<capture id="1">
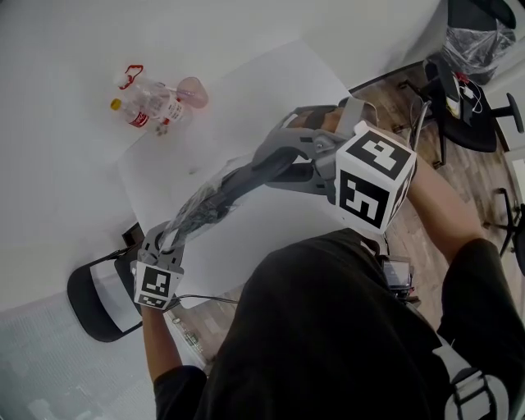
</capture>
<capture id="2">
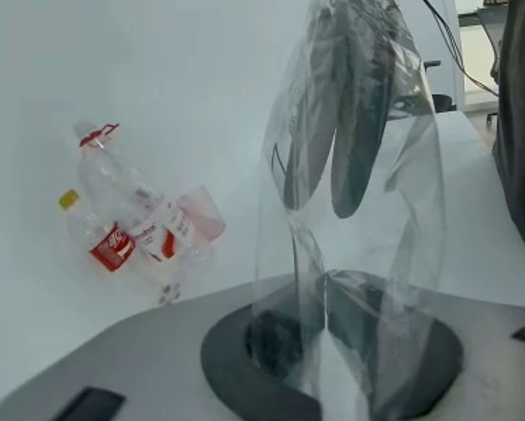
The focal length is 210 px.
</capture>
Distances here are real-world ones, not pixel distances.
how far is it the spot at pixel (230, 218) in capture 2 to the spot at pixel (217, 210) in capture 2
~3.8cm
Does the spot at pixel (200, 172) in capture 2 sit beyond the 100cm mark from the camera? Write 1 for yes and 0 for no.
0
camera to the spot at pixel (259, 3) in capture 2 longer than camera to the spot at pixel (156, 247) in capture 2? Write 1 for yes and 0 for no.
1
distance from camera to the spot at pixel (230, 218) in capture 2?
~50.0cm
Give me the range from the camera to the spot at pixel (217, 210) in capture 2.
~47.8cm
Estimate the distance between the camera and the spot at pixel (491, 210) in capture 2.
~19.7cm
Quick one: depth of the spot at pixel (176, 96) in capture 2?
~42.2cm
